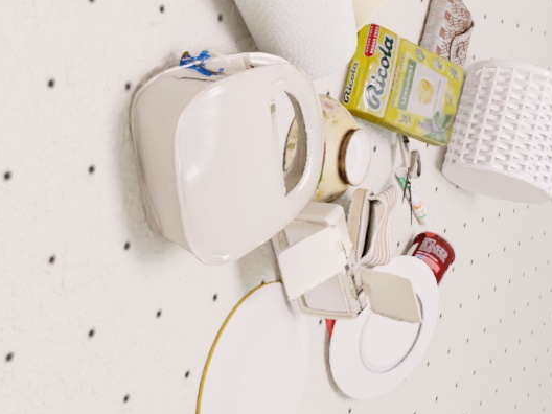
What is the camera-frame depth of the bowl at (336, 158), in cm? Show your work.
Edges: (295, 118), (357, 186)
Real size parallel to the image plane ≈ 11.3 cm
Size in the image = √((357 - 295)² + (186 - 118)²) = 92 px
Focal length ≈ 960 px
Distance = focal length × real size / size in the image = 960 × 11.3 / 92 = 117.9 cm
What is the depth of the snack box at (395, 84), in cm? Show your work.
Edges: (349, 63), (457, 107)
Real size parallel to the image plane ≈ 15.8 cm
Size in the image = √((457 - 349)² + (107 - 63)²) = 117 px
Distance = focal length × real size / size in the image = 960 × 15.8 / 117 = 129.6 cm
